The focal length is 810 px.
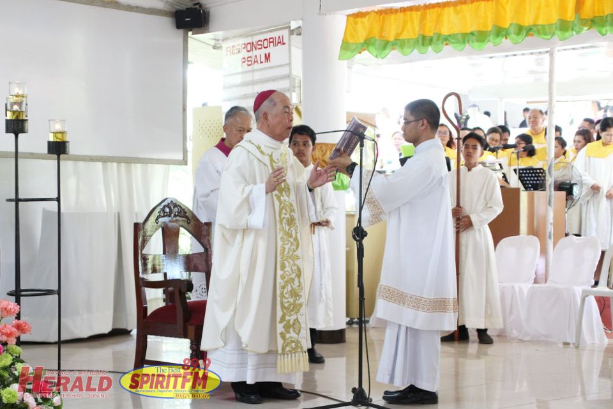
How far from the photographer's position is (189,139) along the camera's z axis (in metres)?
12.2

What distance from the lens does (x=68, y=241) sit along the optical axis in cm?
721

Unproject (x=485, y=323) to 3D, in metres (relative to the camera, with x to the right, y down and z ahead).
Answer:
(1.60, 1.06, 7.27)

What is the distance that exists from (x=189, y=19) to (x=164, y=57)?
1.45 feet

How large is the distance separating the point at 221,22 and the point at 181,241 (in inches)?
152

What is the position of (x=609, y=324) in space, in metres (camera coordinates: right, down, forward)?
(3.16, 1.25, 8.46)

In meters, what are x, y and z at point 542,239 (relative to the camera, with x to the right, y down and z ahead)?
(2.50, 0.37, 8.60)

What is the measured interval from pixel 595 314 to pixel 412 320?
3.10 metres

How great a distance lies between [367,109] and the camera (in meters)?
14.6

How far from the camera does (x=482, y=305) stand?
23.9ft

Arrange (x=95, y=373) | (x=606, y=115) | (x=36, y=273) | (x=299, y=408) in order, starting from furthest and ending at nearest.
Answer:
(x=606, y=115) > (x=36, y=273) > (x=95, y=373) > (x=299, y=408)

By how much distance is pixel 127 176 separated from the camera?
766 cm

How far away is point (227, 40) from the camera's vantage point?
8.39 metres

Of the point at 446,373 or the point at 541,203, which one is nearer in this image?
the point at 446,373

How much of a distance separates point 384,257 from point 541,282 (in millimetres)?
4131

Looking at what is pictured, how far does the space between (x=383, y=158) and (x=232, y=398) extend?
8.44 m

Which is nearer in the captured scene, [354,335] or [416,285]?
[416,285]

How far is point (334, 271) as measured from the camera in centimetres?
724

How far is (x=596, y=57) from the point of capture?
35.8 ft

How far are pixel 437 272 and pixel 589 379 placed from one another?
5.37 feet

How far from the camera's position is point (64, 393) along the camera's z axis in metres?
4.98

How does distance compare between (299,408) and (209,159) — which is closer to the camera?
(299,408)

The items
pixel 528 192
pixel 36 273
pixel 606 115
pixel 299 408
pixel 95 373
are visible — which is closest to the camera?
pixel 299 408
